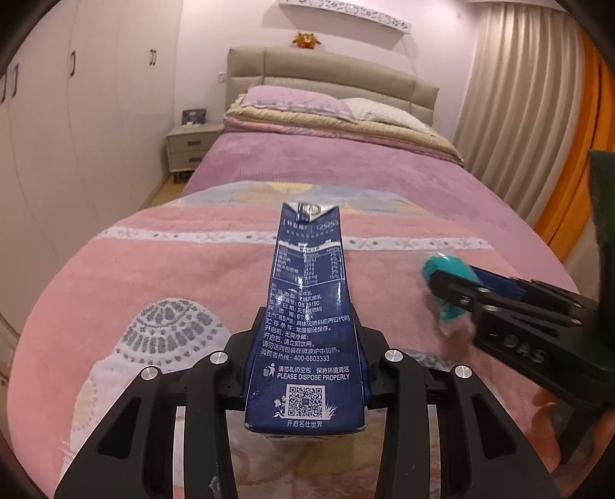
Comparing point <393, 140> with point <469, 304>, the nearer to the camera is point <469, 304>.
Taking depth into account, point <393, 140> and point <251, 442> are one hundred sixty-one centimetres apart.
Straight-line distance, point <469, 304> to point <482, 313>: three centimetres.
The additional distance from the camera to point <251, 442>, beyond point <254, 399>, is two centimetres.
